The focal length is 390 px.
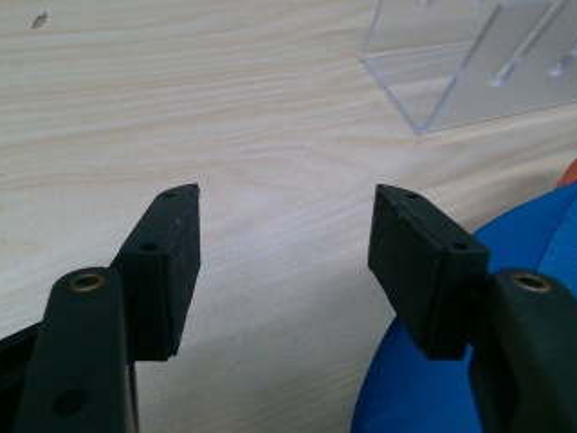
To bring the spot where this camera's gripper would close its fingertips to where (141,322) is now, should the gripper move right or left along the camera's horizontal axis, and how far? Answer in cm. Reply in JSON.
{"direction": "left", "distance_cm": 2.7}

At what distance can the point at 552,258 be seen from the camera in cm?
13.5

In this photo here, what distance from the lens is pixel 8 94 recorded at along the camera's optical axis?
0.172 m

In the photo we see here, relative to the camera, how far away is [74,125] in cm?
16.9

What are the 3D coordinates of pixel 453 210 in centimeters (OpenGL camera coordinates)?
(7.4, 0.3, -18.1)

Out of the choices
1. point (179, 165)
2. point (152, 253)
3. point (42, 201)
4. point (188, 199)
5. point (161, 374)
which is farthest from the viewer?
point (179, 165)

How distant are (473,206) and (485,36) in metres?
0.071

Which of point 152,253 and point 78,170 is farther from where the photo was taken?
point 78,170

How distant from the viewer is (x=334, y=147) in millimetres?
190

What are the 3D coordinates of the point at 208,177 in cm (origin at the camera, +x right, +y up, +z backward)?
(-3.5, 1.7, -16.7)

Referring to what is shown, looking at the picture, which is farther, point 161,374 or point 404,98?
point 404,98

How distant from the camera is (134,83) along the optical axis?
0.625 ft

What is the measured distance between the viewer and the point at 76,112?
174mm

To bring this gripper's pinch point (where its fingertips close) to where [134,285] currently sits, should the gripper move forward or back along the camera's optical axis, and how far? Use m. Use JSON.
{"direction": "back", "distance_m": 0.033}

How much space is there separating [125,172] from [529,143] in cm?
20.6

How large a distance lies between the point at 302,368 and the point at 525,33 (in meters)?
0.160

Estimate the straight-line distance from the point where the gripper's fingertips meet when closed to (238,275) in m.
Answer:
0.048

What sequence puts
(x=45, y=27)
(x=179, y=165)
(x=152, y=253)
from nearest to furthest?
(x=152, y=253) < (x=179, y=165) < (x=45, y=27)

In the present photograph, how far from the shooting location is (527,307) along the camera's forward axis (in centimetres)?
6.8

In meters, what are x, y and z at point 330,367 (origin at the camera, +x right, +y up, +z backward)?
(0.014, -0.051, -0.133)

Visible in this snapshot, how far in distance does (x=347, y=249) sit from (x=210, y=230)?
0.055 metres

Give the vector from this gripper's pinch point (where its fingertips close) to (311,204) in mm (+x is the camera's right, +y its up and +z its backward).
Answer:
(12, 0, -61)

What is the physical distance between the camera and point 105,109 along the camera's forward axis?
178 mm

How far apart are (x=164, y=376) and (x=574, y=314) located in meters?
0.107

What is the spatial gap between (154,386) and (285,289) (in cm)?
5.5

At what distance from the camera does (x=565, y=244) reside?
136 millimetres

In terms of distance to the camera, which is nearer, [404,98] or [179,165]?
[179,165]
